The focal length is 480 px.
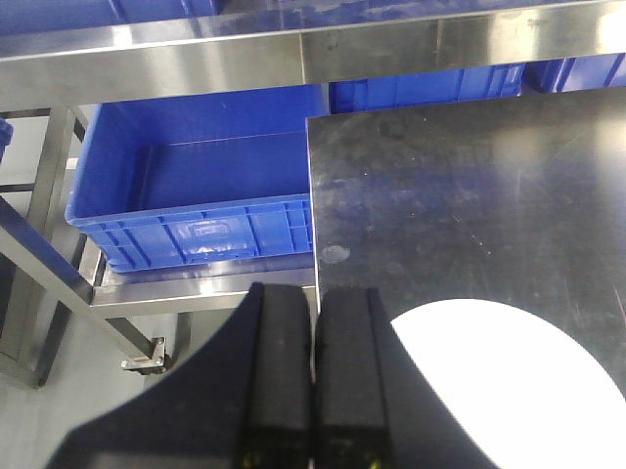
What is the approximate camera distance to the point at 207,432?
0.06 metres

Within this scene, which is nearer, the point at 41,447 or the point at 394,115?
the point at 394,115

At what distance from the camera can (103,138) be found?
91.7 centimetres

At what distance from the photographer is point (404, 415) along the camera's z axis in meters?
0.07

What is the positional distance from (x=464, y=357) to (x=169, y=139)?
886 millimetres

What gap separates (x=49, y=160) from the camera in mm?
1326

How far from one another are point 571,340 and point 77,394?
1.18 metres

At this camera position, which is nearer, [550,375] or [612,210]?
[550,375]

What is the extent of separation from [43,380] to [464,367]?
47.74 inches

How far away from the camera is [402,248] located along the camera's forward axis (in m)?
0.41

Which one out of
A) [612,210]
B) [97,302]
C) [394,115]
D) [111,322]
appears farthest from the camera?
[111,322]

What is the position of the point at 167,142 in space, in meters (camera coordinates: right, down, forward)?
(-0.298, -0.157, 1.079)

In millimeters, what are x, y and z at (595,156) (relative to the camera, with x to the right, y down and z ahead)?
(273, -52, 456)

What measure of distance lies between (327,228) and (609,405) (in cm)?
24.0

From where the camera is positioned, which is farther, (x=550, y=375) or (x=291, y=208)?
(x=291, y=208)

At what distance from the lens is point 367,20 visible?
433 millimetres

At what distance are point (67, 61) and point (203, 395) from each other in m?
0.45

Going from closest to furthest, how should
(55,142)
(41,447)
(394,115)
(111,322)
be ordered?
(394,115)
(111,322)
(41,447)
(55,142)

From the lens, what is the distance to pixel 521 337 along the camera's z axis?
32.7 cm

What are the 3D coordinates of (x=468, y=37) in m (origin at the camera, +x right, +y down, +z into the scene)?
(0.152, -0.160, 0.447)

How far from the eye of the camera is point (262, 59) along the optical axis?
450 millimetres

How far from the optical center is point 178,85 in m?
0.47

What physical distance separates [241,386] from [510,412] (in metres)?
0.30
